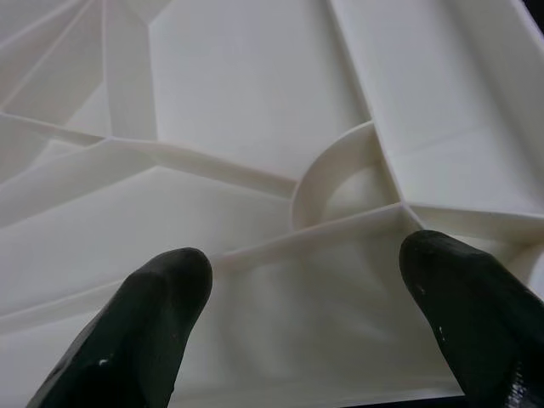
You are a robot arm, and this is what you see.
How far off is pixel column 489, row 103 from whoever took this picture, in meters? 0.124 m
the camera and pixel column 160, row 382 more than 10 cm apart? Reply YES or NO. NO
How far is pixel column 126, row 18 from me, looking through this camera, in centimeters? 19.4 cm
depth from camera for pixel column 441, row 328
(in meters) 0.078 m
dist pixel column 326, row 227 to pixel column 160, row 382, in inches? 2.9 in
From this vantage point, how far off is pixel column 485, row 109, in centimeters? 12.4 cm
